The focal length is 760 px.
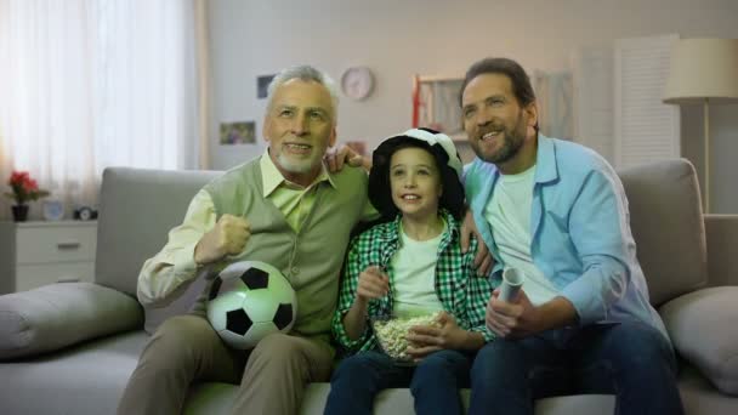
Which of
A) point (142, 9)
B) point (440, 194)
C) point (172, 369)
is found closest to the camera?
point (172, 369)

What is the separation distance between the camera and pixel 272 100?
2.02 m

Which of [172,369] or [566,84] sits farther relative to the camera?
[566,84]

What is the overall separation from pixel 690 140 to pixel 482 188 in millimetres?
3221

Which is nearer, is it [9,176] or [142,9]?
[9,176]

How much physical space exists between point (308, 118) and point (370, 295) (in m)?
0.54

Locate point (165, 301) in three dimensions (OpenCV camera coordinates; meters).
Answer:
(-0.51, 0.24, 1.92)

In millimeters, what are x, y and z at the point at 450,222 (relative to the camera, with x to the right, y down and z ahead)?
(208, 38, 1924)

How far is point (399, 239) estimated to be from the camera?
6.32 ft

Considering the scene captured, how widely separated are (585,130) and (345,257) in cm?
314

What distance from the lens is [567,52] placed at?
488cm

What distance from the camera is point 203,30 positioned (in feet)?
18.3

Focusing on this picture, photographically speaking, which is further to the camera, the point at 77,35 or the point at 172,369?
the point at 77,35

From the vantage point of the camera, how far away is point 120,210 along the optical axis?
2.29 metres

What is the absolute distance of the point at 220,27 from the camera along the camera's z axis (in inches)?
222

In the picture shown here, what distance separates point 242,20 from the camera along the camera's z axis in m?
5.59

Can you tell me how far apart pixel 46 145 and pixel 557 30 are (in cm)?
320

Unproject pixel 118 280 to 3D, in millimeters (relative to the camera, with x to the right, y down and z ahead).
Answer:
(-750, 220, 2273)

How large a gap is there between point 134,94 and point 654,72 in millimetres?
3272

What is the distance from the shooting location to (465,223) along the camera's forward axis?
1.90 metres

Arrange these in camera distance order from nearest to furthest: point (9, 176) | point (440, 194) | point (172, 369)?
1. point (172, 369)
2. point (440, 194)
3. point (9, 176)

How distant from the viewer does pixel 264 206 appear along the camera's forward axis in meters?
1.97

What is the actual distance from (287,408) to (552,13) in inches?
157
